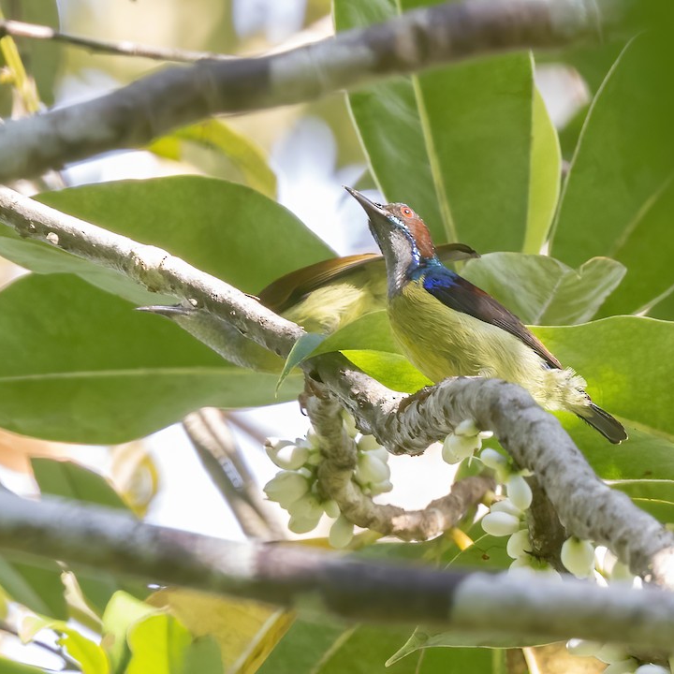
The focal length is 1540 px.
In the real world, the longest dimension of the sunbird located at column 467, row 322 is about twelve centimetres.
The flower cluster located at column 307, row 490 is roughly four centimetres across.
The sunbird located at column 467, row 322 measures three centimetres across.
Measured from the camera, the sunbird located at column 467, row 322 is fifty-one centimetres away.
